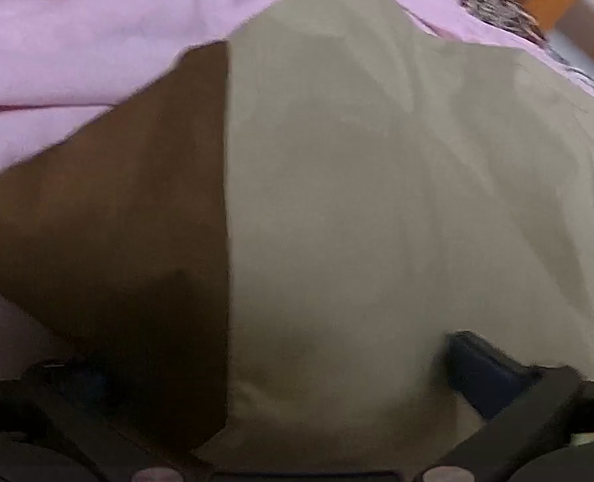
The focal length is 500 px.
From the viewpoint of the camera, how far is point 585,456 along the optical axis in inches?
2.39

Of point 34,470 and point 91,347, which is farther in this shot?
point 91,347

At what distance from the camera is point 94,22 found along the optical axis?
17.4 cm

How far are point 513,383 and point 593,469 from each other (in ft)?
0.158

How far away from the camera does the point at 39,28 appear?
15.6 cm

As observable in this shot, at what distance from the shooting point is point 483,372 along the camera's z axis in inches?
4.71

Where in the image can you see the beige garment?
[431, 192]

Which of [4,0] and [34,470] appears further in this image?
[4,0]

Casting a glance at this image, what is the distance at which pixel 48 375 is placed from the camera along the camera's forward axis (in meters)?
0.093

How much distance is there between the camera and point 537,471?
5.9 centimetres

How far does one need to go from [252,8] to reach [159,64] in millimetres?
103

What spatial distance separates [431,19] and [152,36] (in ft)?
0.908

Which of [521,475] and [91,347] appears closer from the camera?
[521,475]

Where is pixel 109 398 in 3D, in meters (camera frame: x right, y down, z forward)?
(-0.045, 0.039, 0.111)

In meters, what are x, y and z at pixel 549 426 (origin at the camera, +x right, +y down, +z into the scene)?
(0.043, 0.032, 0.074)

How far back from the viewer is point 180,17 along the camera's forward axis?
0.214 m

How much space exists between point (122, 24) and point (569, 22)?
0.567 metres

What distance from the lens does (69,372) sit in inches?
3.94
